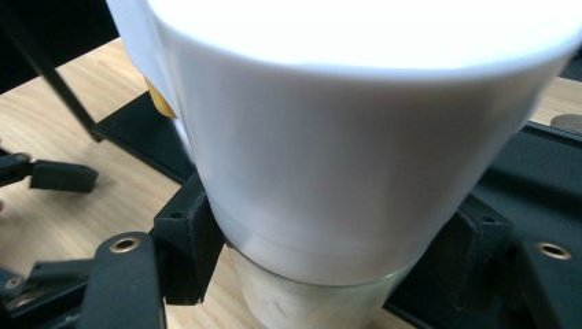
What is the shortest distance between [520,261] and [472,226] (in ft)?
0.036

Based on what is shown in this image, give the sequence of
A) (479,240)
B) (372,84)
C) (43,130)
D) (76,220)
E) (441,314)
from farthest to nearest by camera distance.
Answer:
(43,130)
(76,220)
(441,314)
(479,240)
(372,84)

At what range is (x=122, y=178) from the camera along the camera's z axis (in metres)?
0.238

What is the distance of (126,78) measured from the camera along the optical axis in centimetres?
33.8

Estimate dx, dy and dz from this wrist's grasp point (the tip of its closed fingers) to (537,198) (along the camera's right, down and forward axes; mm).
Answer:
(164, 17, 94)

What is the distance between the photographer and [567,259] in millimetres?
60

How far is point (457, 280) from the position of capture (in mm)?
75

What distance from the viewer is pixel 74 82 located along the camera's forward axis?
0.346 m

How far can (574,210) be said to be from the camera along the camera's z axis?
0.653 feet

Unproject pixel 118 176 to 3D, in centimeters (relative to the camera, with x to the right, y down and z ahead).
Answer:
(-13.9, 1.0, 24.0)

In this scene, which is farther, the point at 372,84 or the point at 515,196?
the point at 515,196

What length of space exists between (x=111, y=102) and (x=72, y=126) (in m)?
0.045

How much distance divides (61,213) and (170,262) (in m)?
0.209

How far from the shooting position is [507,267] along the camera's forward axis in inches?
2.66

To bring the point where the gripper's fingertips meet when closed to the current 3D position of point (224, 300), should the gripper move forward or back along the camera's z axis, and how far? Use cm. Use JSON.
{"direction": "forward", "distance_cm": 6.4}

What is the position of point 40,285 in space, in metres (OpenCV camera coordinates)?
(-0.156, 0.076, 0.184)

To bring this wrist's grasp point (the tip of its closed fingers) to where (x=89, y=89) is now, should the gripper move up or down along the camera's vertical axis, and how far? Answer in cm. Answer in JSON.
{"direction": "up", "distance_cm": 9.1}

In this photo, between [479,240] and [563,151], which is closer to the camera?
[479,240]

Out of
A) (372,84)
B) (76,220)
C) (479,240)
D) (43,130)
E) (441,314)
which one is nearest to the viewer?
(372,84)

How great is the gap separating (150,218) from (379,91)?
21.6 cm

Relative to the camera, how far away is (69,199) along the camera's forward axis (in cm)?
23.1

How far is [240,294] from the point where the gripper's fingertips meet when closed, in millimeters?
104

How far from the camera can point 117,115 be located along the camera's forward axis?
0.934 feet

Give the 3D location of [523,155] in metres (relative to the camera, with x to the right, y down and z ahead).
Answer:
(0.183, -0.007, 0.232)

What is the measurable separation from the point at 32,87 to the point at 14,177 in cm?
19.0

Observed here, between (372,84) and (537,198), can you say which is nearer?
(372,84)

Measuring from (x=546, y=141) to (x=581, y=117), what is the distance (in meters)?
0.079
